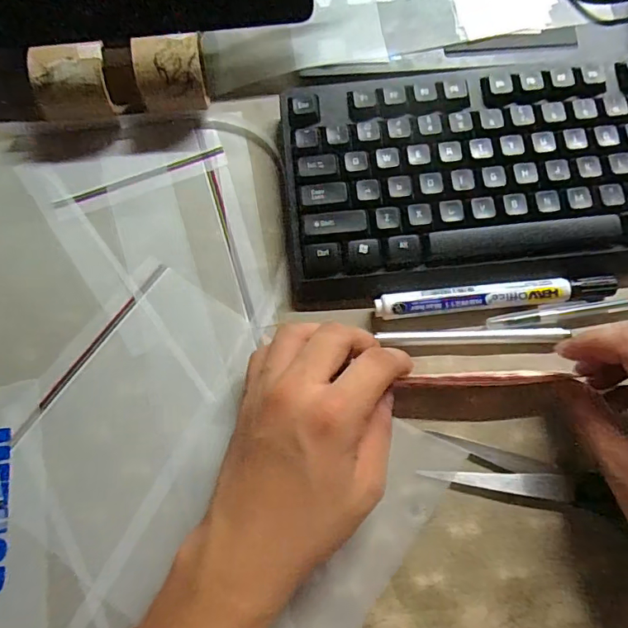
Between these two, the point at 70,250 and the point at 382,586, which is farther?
the point at 70,250

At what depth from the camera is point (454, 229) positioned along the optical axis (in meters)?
0.285

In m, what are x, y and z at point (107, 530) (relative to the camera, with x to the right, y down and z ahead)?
(-0.113, 0.118, 0.263)

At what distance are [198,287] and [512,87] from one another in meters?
0.232

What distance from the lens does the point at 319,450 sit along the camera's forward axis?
0.209 metres

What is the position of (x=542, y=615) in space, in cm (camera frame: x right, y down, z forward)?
(12.0, 15.9, 25.4)

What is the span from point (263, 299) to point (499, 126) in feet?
0.592

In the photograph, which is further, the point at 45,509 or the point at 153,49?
the point at 153,49

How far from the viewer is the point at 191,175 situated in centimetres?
31.9

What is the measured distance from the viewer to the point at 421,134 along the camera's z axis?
296 mm

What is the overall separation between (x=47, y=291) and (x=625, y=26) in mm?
417

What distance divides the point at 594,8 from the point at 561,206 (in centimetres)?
16.0

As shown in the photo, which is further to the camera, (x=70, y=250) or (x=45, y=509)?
(x=70, y=250)

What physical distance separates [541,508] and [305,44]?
326 millimetres

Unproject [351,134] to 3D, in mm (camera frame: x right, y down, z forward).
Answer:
(23, -111, 298)

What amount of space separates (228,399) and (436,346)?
12.9cm

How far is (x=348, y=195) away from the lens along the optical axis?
0.290 m

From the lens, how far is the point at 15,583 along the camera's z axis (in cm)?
25.4

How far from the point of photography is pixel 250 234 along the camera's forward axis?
1.020 feet

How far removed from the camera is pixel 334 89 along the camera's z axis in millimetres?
308

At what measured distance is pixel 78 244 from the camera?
30.3cm
